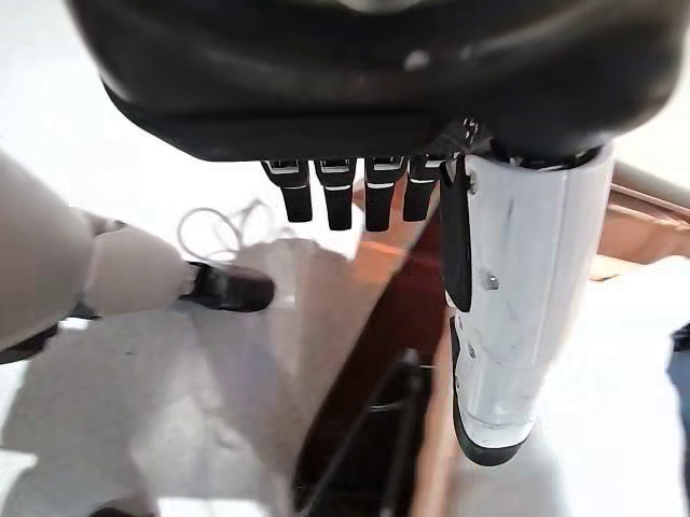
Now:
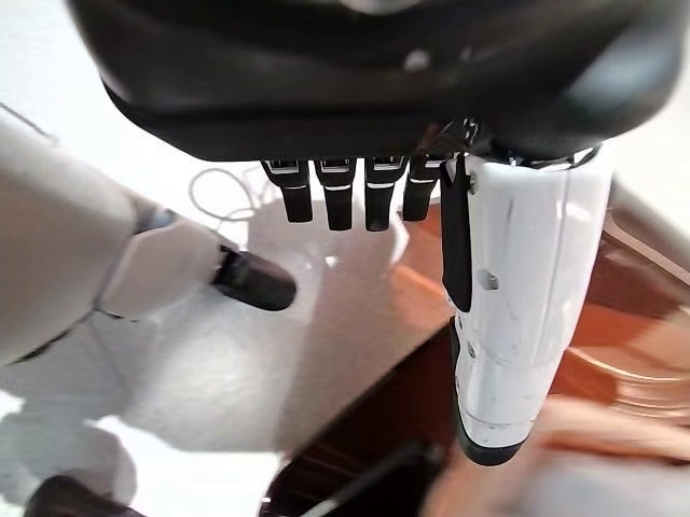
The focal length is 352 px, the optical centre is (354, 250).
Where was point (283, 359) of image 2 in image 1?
[278, 352]
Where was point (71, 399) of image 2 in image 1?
[90, 439]
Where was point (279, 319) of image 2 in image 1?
[266, 317]
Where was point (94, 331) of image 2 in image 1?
[95, 372]
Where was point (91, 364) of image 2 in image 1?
[100, 403]
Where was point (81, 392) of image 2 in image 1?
[97, 431]
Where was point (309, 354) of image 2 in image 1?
[302, 342]
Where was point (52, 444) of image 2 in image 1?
[82, 485]
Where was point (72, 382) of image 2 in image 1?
[87, 424]
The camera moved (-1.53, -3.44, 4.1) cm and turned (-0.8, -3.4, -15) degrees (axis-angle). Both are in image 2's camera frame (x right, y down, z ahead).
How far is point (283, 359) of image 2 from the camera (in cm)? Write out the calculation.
Match in image 1: (278, 352)
Lens distortion: small
With the camera's turn undone = (278, 352) rotated by (0.8, 3.4, 15) degrees = (277, 325)
Disparity in y = 325 − 359 = -34 px
Pixels from centre = 325 − 250 = 75 px
Depth = (focal length × move down − pixels from centre × move ahead) / disparity = (352 × (-3.44) − 75 × 4.1) / (-34) = (-1210.88 − 307.5) / (-34) = -1518.38 / (-34) = 44.7 cm
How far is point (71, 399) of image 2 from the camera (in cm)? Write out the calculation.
Match in image 1: (90, 439)
Lens distortion: small
With the camera's turn undone = (90, 439) rotated by (0.8, 3.4, 15) degrees = (86, 356)
Disparity in y = 356 − 399 = -43 px
Pixels from centre = 356 − 250 = 106 px
Depth = (focal length × move down − pixels from centre × move ahead) / disparity = (352 × (-3.44) − 106 × 4.1) / (-43) = (-1210.88 − 434.6) / (-43) = -1645.48 / (-43) = 38.3 cm
